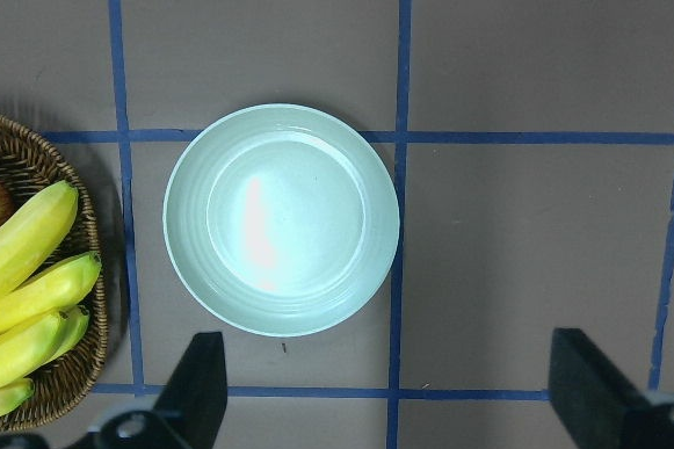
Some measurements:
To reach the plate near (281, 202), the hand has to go left.
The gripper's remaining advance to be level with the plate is 12 inches.
